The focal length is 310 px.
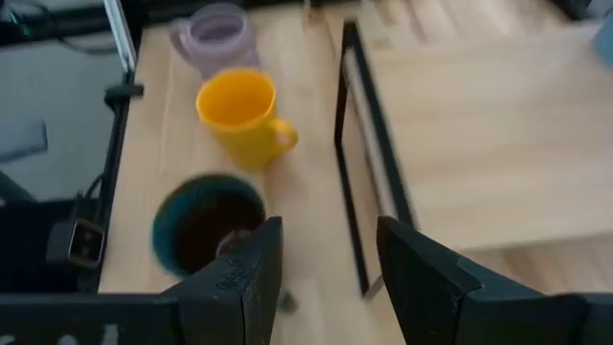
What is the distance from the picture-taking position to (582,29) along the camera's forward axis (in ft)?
0.98

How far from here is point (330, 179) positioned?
39.1 cm

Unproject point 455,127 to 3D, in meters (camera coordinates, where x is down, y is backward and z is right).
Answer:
(-0.036, -0.242, 0.119)

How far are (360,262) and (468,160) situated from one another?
6.48 inches

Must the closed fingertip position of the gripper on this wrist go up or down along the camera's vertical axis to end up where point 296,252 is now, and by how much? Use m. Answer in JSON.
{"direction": "down", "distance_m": 0.069}

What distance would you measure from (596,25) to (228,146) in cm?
38.9

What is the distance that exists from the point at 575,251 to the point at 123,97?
2.058ft

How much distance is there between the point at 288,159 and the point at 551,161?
10.78 inches

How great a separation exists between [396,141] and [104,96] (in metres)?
0.46

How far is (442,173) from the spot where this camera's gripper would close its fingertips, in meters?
0.14

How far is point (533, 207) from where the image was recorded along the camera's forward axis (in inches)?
8.12

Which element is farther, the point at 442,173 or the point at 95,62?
the point at 95,62

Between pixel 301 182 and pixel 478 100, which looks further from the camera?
pixel 301 182

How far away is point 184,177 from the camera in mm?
404

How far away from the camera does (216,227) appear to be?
32.0cm

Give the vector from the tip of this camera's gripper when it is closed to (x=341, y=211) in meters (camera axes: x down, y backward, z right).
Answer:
(0.026, -0.260, 0.034)

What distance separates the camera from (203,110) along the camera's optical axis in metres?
0.34

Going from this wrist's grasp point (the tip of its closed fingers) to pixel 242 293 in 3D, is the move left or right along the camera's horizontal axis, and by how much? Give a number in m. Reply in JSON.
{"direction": "left", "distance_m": 0.022}

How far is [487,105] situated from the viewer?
25.2 cm

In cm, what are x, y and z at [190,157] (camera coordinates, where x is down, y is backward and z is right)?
(-2.2, -42.1, -15.4)

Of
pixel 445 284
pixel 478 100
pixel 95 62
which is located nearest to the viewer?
pixel 445 284

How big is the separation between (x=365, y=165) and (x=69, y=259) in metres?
0.34

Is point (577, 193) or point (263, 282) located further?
point (577, 193)

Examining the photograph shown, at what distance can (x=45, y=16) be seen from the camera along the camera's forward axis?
0.58 meters

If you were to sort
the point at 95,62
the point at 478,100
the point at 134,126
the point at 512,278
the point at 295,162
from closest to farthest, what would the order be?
1. the point at 478,100
2. the point at 512,278
3. the point at 295,162
4. the point at 134,126
5. the point at 95,62

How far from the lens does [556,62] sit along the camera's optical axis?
0.900 feet

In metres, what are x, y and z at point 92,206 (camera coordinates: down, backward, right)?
(0.040, -0.381, -0.262)
